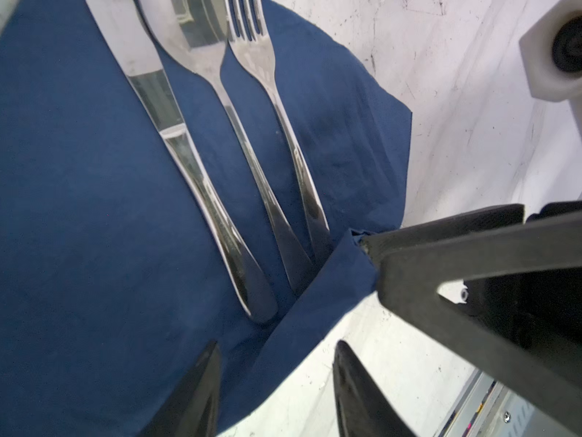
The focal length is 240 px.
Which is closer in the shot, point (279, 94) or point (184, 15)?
point (184, 15)

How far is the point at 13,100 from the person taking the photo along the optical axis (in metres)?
0.081

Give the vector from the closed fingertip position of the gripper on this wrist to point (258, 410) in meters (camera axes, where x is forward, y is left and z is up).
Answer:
(0.037, 0.013, -0.045)

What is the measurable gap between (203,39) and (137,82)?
3.4cm

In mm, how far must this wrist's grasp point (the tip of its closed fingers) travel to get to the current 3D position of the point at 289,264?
49

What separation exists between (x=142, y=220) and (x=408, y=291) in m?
0.103

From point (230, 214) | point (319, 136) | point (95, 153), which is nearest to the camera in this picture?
point (95, 153)

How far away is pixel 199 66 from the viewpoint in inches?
4.33

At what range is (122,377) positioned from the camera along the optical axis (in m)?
0.098

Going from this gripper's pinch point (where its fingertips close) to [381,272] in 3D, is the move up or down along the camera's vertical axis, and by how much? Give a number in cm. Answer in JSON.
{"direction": "up", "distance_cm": 3.4}

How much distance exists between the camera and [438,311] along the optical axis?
7.3cm

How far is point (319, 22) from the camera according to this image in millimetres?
146

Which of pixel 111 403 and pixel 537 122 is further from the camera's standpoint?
pixel 537 122

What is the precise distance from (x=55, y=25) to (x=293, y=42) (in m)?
0.103

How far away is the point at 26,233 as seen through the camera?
8.3cm

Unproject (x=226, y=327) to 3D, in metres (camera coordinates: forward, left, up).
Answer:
(0.119, 0.032, -0.050)

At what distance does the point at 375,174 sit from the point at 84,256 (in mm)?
160

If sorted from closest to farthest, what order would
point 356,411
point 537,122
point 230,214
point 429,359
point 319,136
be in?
point 356,411, point 230,214, point 319,136, point 429,359, point 537,122

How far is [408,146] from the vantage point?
0.599 ft

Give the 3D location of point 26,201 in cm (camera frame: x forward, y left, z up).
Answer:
(8.3, 9.4, 0.6)

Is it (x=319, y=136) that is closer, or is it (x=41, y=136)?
(x=41, y=136)

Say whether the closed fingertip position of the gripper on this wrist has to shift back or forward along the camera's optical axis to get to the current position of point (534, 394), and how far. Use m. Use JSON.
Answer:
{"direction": "back", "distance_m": 0.030}

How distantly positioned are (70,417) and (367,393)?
10.8cm

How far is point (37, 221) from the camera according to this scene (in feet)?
0.278

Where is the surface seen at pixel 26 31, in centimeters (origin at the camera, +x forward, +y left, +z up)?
(8.2, 9.4, 6.2)

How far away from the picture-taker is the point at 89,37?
0.299 feet

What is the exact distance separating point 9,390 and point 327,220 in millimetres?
146
